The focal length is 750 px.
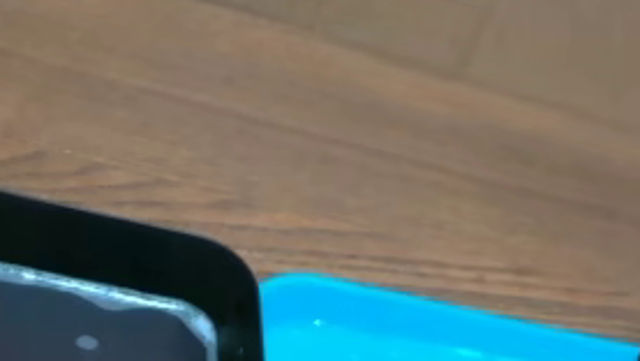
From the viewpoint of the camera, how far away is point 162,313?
0.313 m

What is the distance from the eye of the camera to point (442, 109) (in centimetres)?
61.3

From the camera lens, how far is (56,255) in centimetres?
29.6

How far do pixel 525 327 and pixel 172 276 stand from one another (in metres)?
0.191

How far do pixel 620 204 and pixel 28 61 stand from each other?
1.472ft

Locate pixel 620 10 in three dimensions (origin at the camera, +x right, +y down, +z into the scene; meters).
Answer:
(0.264, -0.151, 0.672)

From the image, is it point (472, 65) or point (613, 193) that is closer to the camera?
point (613, 193)

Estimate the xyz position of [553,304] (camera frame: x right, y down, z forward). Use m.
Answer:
(0.134, 0.071, 0.454)

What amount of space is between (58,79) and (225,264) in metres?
0.193

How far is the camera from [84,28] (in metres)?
0.490

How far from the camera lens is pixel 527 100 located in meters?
0.707

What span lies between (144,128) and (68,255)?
0.144m

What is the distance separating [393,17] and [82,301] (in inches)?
16.70

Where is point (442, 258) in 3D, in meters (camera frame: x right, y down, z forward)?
(0.070, 0.044, 0.447)

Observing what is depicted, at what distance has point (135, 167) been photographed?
39.8cm

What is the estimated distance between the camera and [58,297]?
11.64 inches

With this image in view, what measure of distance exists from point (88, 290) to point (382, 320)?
14.1 centimetres

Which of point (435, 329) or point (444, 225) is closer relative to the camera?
point (435, 329)

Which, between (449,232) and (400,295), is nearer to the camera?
(400,295)

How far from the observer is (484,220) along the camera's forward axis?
0.501 metres

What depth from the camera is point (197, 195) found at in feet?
1.311

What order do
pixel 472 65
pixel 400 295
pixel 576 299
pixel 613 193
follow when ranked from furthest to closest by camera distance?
pixel 472 65
pixel 613 193
pixel 576 299
pixel 400 295

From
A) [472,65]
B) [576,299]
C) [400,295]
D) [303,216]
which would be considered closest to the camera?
[400,295]
